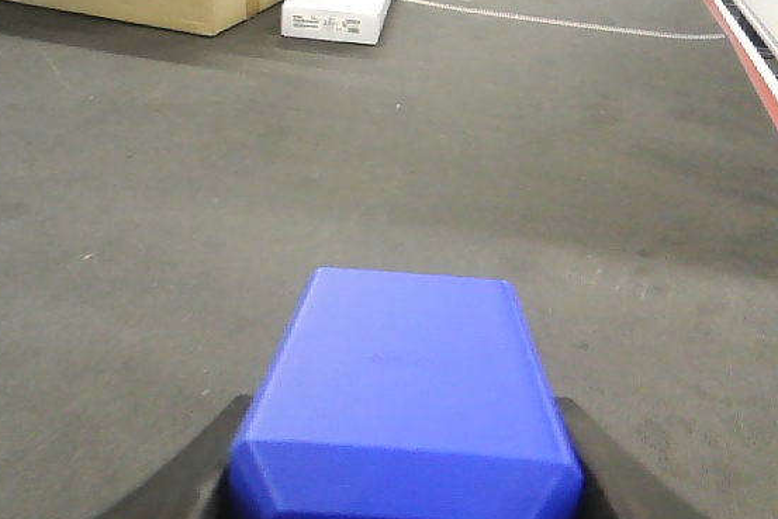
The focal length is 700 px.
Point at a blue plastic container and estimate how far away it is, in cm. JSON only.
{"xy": [404, 473], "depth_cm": 9.0}
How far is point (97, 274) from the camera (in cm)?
52.3
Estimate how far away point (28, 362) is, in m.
0.44
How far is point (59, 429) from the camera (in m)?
0.40
